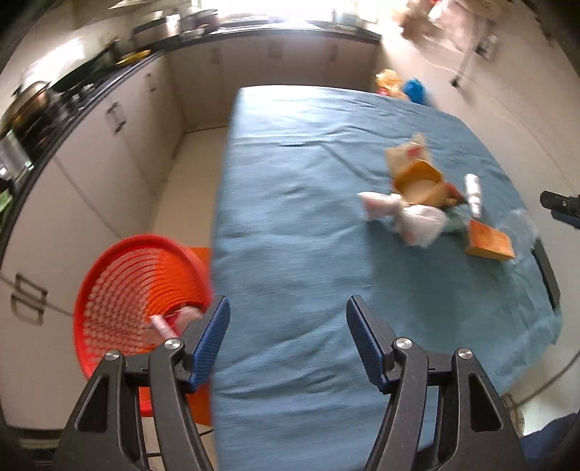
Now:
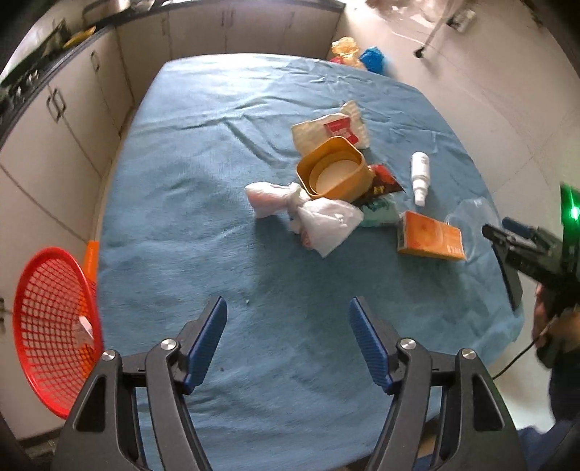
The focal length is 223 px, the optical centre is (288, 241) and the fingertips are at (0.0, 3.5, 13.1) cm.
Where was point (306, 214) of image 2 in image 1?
[409, 216]
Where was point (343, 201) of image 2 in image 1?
[434, 207]
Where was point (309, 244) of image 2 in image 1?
[410, 240]
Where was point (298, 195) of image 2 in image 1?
[400, 202]
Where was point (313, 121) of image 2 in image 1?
[398, 148]
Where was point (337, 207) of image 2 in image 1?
[431, 211]
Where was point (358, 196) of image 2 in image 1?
[439, 206]
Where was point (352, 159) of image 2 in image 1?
[430, 179]
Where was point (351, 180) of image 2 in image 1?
[437, 192]
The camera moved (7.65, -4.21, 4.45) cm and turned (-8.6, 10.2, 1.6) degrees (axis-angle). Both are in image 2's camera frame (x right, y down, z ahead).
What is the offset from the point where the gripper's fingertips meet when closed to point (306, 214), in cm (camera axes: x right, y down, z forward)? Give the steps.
Match in image 1: (409, 216)
Lens distortion: too large to triangulate
Estimated depth ≈ 18.9 cm
Right of the camera = (x - centre x) × depth / focal length = (306 - 288) × 18.9 / 223 = 1.5 cm
Down from the camera = (y - centre y) × depth / focal length = (214 - 241) × 18.9 / 223 = -2.3 cm
From the fingertips = (right, down, depth) - fingertips = (1.5, -2.3, 18.9) - (0.0, 3.5, 13.1) = (1.5, -5.8, 5.8) cm
Would closing now pinch that exact spot? no
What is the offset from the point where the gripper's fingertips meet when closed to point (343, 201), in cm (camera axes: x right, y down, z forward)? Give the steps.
Match in image 1: (434, 207)
Lens distortion: too large to triangulate
Estimated depth ≈ 18.4 cm
Right of the camera ≈ 4.7 cm
Down from the camera ≈ -3.3 cm
From the fingertips = (right, down, depth) - fingertips = (4.7, -3.3, 18.4) - (0.0, 3.5, 13.1) = (4.7, -6.8, 5.3) cm
Would closing now pinch that exact spot? no
